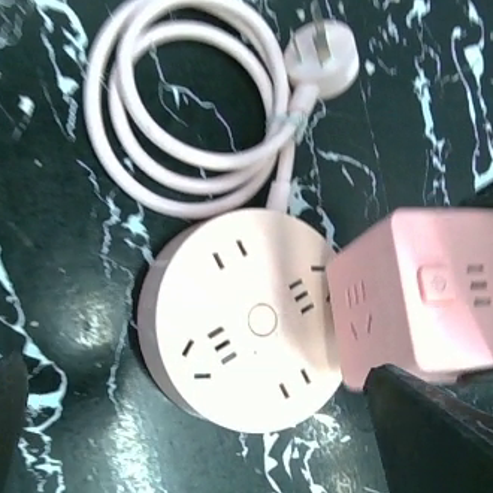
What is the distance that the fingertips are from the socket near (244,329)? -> 11 centimetres.
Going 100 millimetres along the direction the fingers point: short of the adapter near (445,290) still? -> Nope.
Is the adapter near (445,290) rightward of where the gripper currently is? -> Yep.
